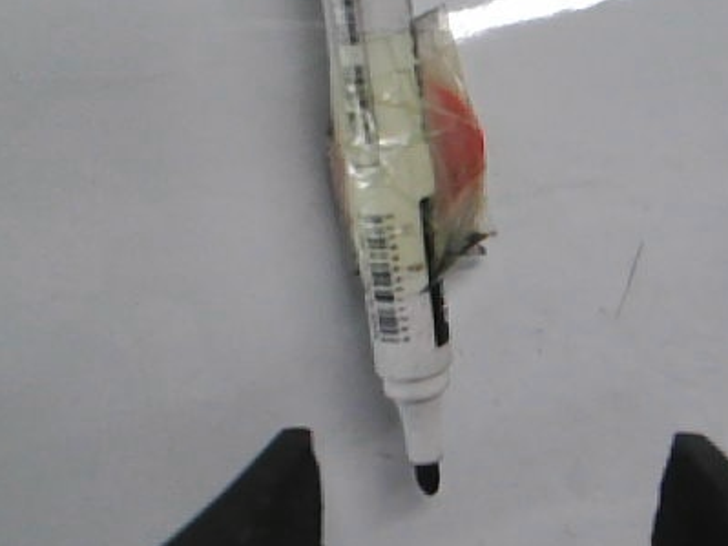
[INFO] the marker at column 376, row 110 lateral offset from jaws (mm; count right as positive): -18
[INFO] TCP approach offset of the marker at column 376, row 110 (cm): 5.4
